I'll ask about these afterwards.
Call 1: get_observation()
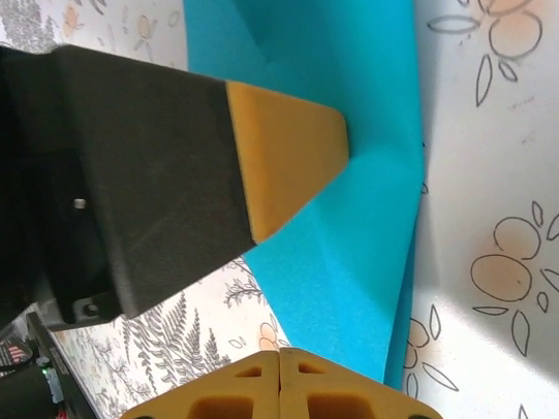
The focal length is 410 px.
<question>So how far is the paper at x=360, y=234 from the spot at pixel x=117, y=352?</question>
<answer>247 millimetres</answer>
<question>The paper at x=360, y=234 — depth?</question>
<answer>116 millimetres</answer>
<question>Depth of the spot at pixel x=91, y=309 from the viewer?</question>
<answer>95 millimetres</answer>
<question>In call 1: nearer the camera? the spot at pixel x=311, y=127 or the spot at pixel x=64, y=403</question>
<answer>the spot at pixel x=311, y=127</answer>
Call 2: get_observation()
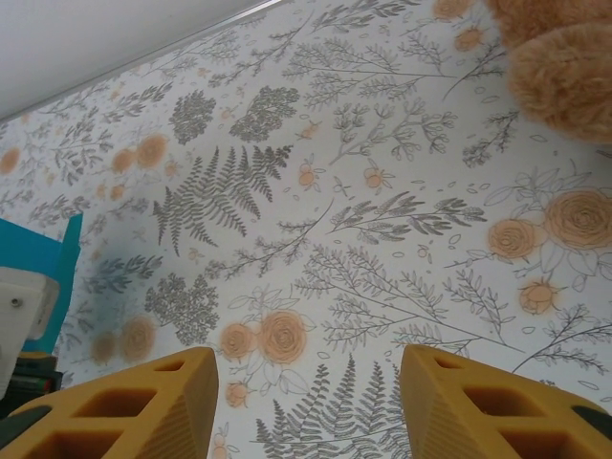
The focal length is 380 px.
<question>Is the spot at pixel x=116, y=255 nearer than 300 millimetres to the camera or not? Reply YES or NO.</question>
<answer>NO</answer>
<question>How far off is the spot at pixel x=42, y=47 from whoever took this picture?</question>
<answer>486 millimetres</answer>
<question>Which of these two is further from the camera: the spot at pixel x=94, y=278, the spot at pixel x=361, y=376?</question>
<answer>the spot at pixel x=94, y=278</answer>
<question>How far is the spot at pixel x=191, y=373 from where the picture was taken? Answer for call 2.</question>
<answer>77 millimetres</answer>
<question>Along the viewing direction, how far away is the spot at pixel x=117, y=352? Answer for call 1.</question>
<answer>293 millimetres</answer>
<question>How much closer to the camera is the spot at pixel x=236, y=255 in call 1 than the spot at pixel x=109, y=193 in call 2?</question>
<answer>321 millimetres</answer>
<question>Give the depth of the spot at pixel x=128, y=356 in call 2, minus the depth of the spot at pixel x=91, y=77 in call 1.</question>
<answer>263 millimetres</answer>
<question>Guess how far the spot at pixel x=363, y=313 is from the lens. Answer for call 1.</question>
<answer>119 millimetres</answer>
